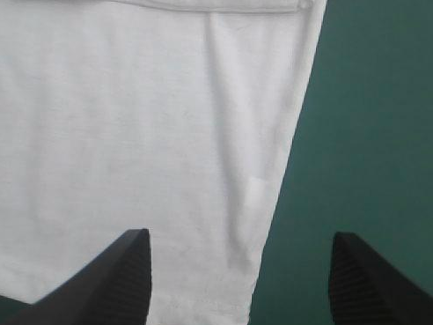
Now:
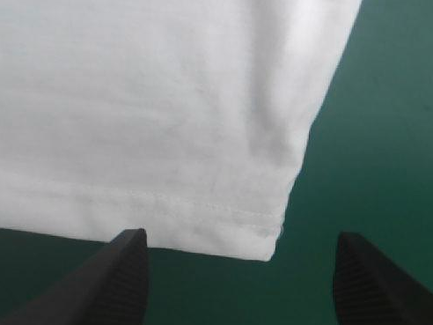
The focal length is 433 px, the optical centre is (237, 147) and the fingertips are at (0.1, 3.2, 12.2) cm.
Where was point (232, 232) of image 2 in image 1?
[218, 319]
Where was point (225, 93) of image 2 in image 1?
[213, 230]
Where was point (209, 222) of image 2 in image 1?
[203, 312]
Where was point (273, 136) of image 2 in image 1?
[240, 255]
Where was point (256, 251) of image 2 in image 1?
out of view
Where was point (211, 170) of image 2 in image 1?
[205, 278]
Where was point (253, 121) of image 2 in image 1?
[229, 247]
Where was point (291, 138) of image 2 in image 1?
[251, 256]
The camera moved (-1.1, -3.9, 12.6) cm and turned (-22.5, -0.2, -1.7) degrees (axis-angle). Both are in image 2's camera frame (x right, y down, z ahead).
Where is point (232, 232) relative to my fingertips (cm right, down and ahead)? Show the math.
Match in image 1: (218, 319)
Lens distortion: small
Corrected for the turn = (218, 319) rotated by (22.5, 0.2, 1.7) degrees = (219, 140)
Disparity in y = 140 - 232 = -92 px
Pixels from centre = 140 - 147 = -7 px
Depth = (focal length · move down - pixels from centre · move ahead) / disparity = (433 · (-3.9) - (-7) · 12.6) / (-92) = (-1688.7 - (-88.2)) / (-92) = -1600.5 / (-92) = 17.4 cm
Right of the camera = (x - centre x) · depth / focal length = (232 - 237) · 17.4 / 433 = -0.2 cm
Down from the camera = (y - centre y) · depth / focal length = (232 - 147) · 17.4 / 433 = 3.4 cm
Offset = (right, down, depth) - fingertips = (-0.2, 3.4, 17.4) - (0.1, 3.2, 12.2) = (-0.3, 0.2, 5.2) cm
Would closing now pinch that exact spot? no
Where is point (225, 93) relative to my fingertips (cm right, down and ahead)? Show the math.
Match in image 1: (213, 230)
Lens distortion: small
Corrected for the turn = (213, 230) rotated by (22.5, 0.2, 1.7) degrees = (215, 57)
Disparity in y = 57 - 93 = -36 px
Pixels from centre = 57 - 147 = -90 px
Depth = (focal length · move down - pixels from centre · move ahead) / disparity = (433 · (-3.9) - (-90) · 12.6) / (-36) = (-1688.7 - (-1134)) / (-36) = -554.7 / (-36) = 15.4 cm
Right of the camera = (x - centre x) · depth / focal length = (225 - 237) · 15.4 / 433 = -0.4 cm
Down from the camera = (y - centre y) · depth / focal length = (93 - 147) · 15.4 / 433 = -1.9 cm
Offset = (right, down, depth) - fingertips = (-0.4, -1.9, 15.4) - (0.1, 3.2, 12.2) = (-0.5, -5.1, 3.2) cm
Would closing now pinch that exact spot? no
